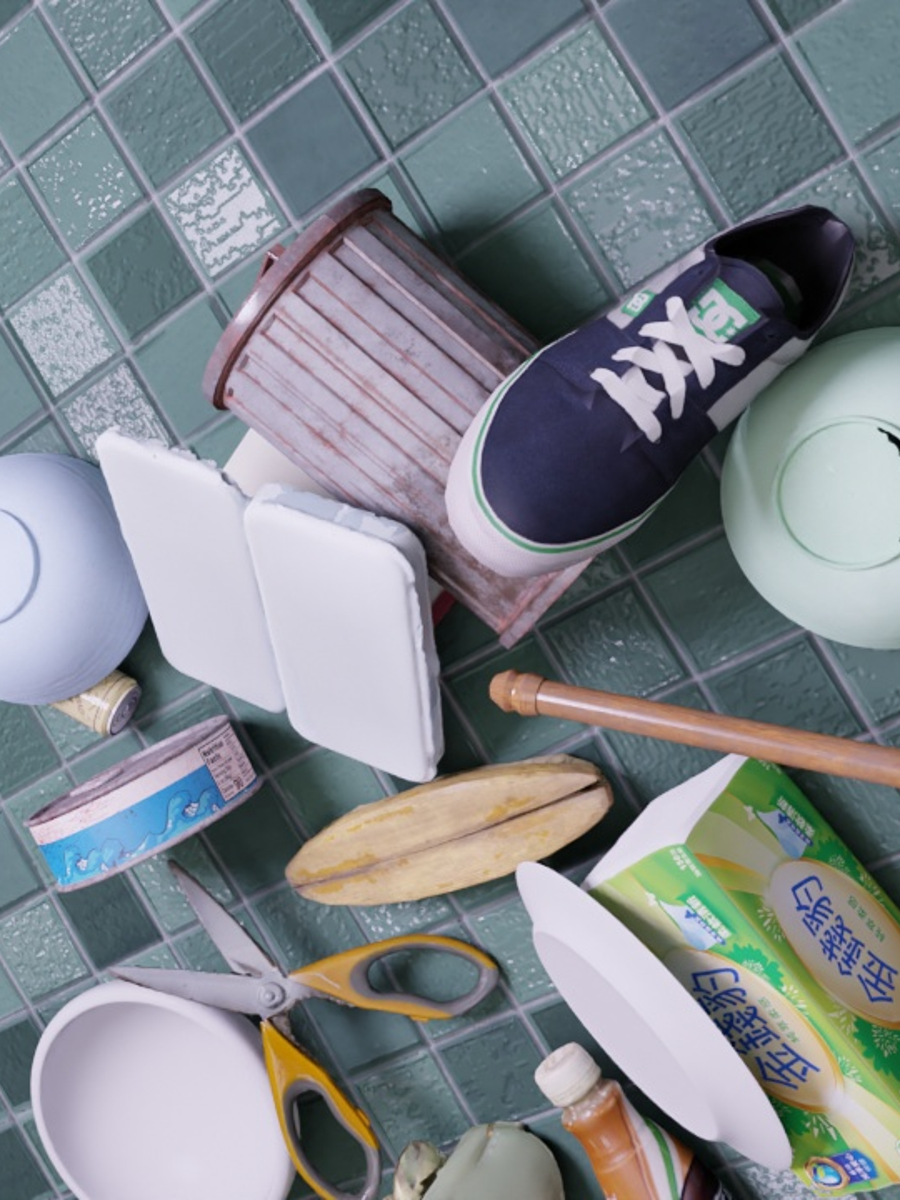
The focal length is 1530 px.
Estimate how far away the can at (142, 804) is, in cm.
86.5
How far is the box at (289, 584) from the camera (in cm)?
79.2
